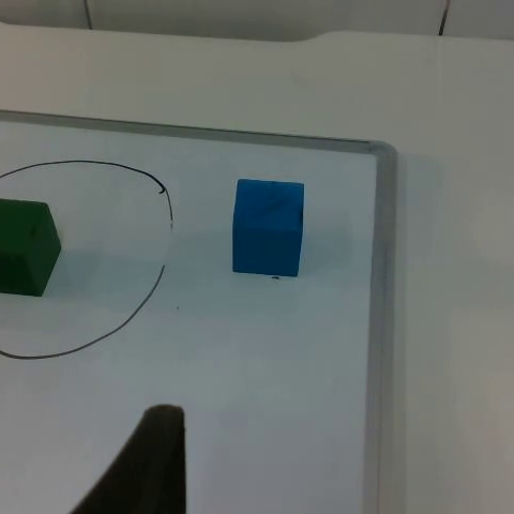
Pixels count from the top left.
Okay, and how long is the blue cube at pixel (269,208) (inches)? Best guess, 2.6 inches.
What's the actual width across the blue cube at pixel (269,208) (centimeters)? Somewhere near 4.7 centimeters.
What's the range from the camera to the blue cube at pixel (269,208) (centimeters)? 45.4 centimeters or so.
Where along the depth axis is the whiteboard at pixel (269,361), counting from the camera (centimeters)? Somewhere near 43.3 centimeters.
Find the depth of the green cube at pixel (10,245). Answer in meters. 0.442 meters, roughly.
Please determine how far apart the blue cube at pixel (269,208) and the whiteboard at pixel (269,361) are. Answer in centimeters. Best guess: 10.6 centimeters.
